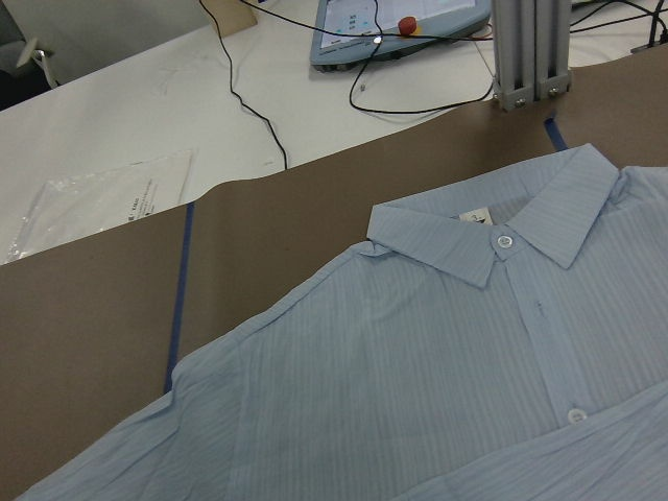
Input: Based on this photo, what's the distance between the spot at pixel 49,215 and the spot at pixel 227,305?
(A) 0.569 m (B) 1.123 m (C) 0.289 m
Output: (A) 0.569 m
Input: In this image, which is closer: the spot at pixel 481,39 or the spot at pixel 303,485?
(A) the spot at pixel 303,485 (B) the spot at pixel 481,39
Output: (A) the spot at pixel 303,485
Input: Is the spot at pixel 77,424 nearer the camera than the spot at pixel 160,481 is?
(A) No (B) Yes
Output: (A) No
